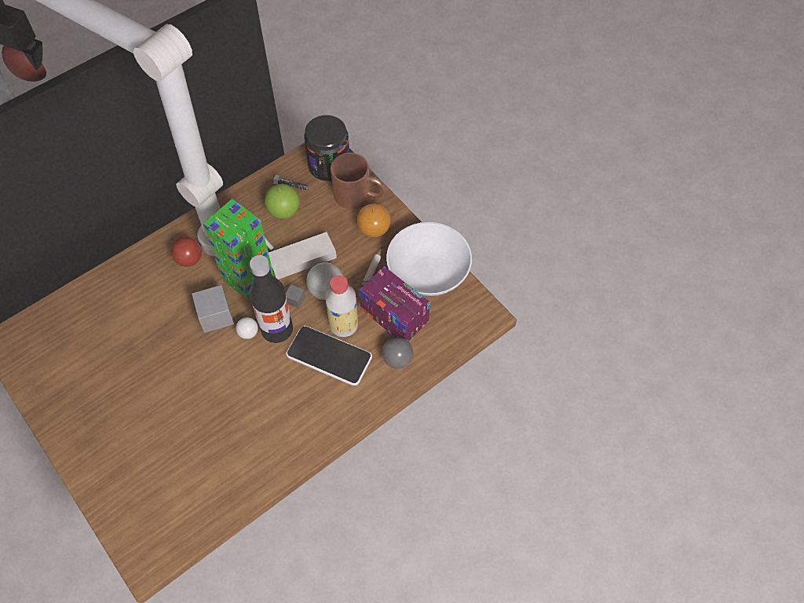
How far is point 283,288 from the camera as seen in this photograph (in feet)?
4.771

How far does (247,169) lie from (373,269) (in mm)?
690

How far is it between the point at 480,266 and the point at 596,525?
2.682 ft

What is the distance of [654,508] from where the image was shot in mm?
2193

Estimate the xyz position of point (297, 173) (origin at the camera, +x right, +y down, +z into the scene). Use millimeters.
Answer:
(-216, -265, 1752)

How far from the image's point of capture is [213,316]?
1.534 metres

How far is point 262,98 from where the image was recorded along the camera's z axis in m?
2.005

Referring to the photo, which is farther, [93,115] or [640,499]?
[640,499]

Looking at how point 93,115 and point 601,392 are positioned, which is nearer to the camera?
point 93,115

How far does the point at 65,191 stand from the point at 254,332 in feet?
1.956

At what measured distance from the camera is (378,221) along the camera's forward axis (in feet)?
5.342

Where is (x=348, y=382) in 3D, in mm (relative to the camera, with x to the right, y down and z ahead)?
(-96, 145, 1518)

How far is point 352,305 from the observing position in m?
1.487

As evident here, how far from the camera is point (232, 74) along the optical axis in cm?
188.5

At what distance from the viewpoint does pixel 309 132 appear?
1.661m

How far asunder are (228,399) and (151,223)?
0.730 metres

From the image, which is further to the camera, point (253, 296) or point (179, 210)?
point (179, 210)
